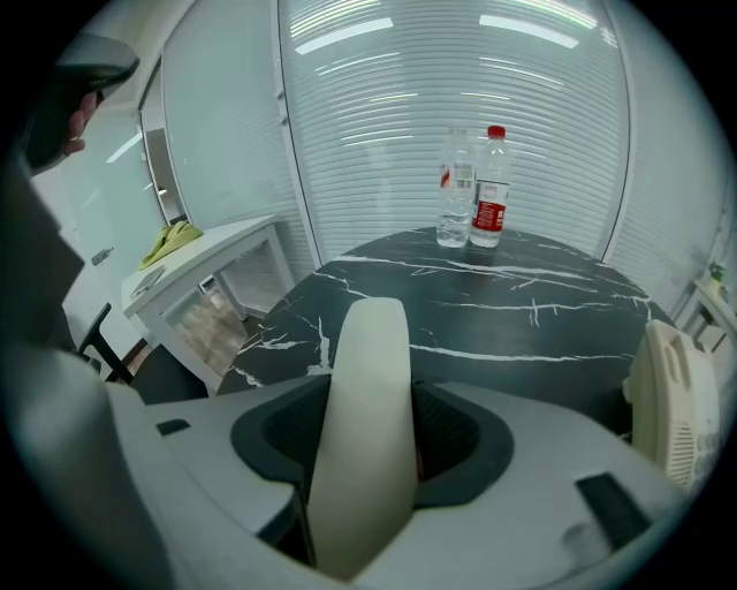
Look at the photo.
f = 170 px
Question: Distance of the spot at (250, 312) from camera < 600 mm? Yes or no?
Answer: No.

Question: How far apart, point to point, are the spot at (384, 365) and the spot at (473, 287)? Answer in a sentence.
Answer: A string stretched from the spot at (384, 365) to the spot at (473, 287) would measure 170 mm.

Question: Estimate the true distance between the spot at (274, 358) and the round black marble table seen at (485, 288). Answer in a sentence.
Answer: The actual distance between the spot at (274, 358) and the round black marble table seen at (485, 288) is close to 258 mm.

